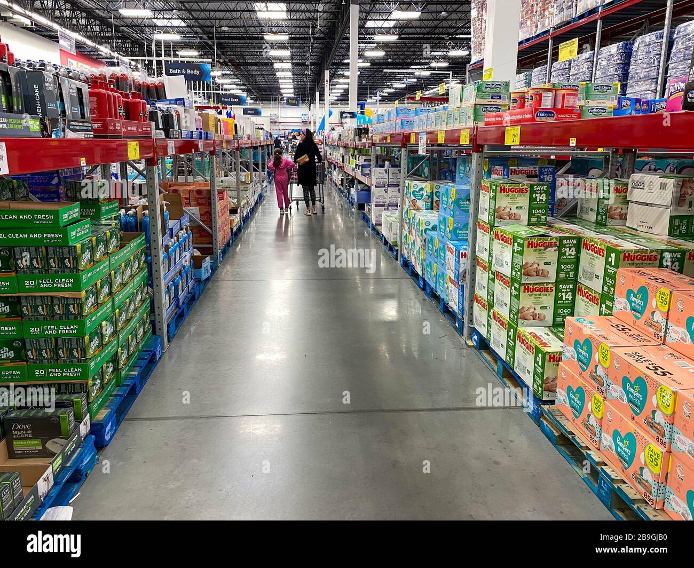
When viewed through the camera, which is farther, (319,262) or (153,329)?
(319,262)

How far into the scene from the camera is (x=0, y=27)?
1505 centimetres

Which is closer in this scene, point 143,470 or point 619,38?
point 143,470

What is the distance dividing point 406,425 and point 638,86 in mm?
3821

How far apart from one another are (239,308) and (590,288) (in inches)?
143

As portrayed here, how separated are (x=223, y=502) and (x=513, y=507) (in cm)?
140

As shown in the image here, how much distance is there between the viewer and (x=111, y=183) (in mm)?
4855

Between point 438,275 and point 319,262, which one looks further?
point 319,262

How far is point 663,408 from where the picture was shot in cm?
202

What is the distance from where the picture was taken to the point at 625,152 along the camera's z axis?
4.38 meters

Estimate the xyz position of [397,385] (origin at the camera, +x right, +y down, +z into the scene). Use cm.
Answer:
(38, 75, 381)

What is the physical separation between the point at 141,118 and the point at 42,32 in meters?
20.9

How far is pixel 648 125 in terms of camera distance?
6.93 feet

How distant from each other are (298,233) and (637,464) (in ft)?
27.9

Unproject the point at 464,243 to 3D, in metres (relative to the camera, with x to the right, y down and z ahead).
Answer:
(1.10, -0.38, 4.84)

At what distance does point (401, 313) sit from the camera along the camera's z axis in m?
5.45

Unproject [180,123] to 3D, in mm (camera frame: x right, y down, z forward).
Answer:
(-1780, -1722, 5500)

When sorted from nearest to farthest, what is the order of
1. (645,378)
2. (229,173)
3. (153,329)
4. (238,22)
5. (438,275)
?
(645,378) < (153,329) < (438,275) < (229,173) < (238,22)

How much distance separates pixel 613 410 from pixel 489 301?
1704 mm

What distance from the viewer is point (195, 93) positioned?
18031 mm

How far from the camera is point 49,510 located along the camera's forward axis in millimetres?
2238

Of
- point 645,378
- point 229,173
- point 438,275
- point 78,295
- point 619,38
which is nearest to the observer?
point 645,378
